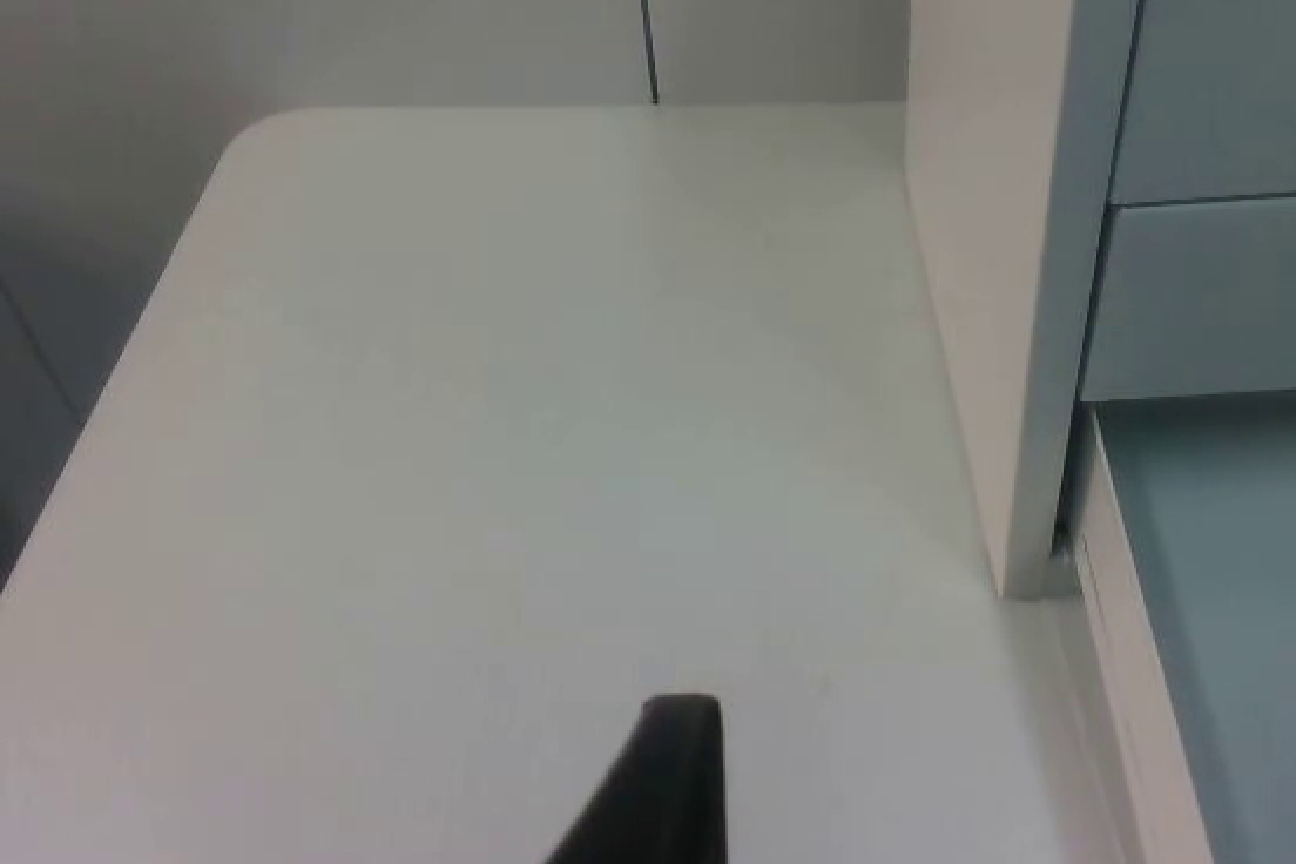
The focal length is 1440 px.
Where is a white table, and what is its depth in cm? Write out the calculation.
Location: (538, 456)
Endpoints: (45, 515), (973, 515)
Size in the image = 973 - 45 = 928 px
Real size: about 35.3 cm
Distance from the camera = focal length * real size / size in the image = 1440 * 35.3 / 928 = 54.8 cm
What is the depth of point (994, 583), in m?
0.515
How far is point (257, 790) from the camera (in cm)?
46.6
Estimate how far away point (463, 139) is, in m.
0.730
